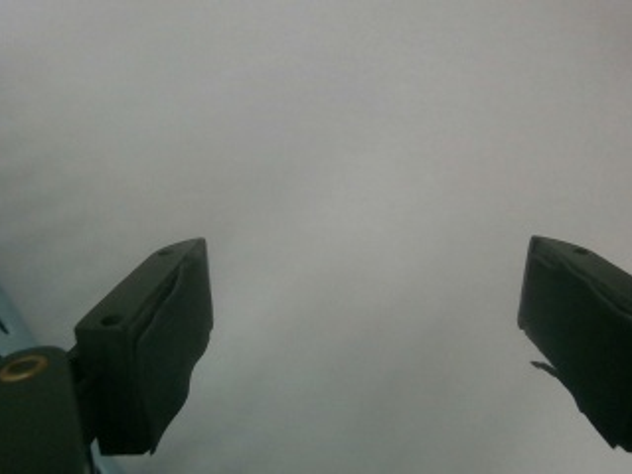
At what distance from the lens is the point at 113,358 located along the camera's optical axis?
0.213 ft

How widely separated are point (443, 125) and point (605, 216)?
10.8 cm

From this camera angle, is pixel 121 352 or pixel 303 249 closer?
pixel 121 352

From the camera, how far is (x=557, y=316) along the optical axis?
8.4cm

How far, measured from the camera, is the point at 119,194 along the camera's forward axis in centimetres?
19.2

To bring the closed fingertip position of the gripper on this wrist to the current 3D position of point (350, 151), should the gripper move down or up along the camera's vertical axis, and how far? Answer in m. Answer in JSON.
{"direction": "up", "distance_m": 0.051}

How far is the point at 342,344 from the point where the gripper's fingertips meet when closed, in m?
0.092

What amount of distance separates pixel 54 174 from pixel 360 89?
0.501 ft

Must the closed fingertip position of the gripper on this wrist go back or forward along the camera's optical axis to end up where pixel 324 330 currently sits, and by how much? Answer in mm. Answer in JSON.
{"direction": "forward", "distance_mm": 82}

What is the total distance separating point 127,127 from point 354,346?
0.146 m

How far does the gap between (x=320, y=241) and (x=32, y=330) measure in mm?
126

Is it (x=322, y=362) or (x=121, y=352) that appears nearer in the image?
(x=121, y=352)

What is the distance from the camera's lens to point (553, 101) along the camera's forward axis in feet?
0.828

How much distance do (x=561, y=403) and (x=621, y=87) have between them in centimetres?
19.9

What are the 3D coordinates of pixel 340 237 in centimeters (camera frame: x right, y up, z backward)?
(1.2, 0.0, -20.7)

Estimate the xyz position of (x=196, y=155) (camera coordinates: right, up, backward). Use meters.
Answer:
(-0.056, 0.039, -0.202)

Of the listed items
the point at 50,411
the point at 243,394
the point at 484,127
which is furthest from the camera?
the point at 484,127

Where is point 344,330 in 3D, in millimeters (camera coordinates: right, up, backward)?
(13, -43, -197)

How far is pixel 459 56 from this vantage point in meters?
0.247

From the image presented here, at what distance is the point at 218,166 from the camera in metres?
0.203

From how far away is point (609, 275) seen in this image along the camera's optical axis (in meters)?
0.078

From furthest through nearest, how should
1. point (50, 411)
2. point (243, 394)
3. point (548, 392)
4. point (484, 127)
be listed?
point (484, 127) → point (548, 392) → point (243, 394) → point (50, 411)

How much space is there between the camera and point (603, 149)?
0.826ft

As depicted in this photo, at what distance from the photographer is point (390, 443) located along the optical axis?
0.190m

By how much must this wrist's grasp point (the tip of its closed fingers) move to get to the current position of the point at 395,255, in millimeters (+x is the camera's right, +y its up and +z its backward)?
(28, -2, -97)
